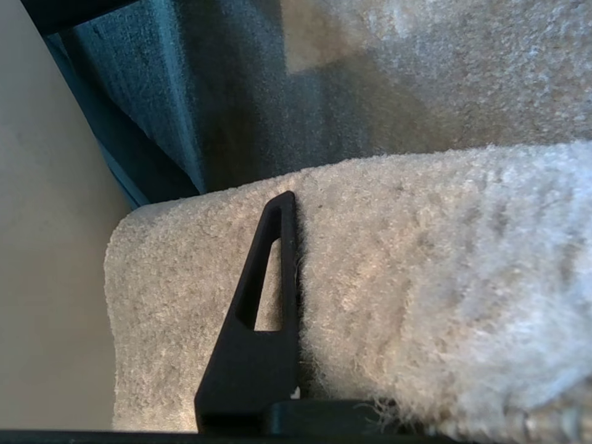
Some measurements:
Query: How far is the spot at (x=29, y=203) from where the picture was taken?
Result: about 24.5 centimetres
Query: distance from camera to the spot at (x=563, y=136)?
Result: about 24.0 centimetres
Query: From the camera, how far is the spot at (x=21, y=183)?
Result: about 24.0 centimetres
Query: So how far away from us is the spot at (x=8, y=173) in this picture?
Result: about 23.5 centimetres
Query: Find the distance between the spot at (x=11, y=235) and the camera.
Result: about 24.3 centimetres
Query: From this vantage point, how far off is the spot at (x=15, y=177)?
Result: about 23.7 centimetres
Query: Can you tell if the spot at (x=21, y=319) is more than 50 centimetres away from the camera?
Result: no
